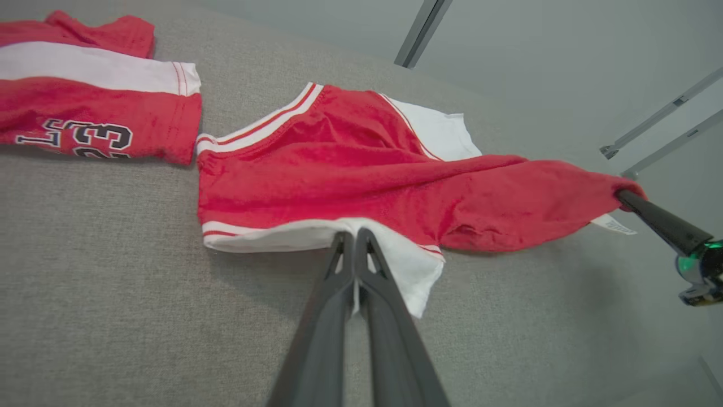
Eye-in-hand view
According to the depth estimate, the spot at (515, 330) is 24.6 centimetres from the camera.
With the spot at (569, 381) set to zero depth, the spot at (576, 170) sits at 4.6 centimetres.
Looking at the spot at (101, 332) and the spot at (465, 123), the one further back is the spot at (465, 123).
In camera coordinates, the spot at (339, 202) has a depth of 21.5 centimetres.
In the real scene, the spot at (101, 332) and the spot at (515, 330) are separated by 30.3 centimetres, point to point.
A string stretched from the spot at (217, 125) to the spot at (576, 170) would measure 35.8 centimetres.
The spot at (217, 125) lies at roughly 22.8 centimetres from the camera.
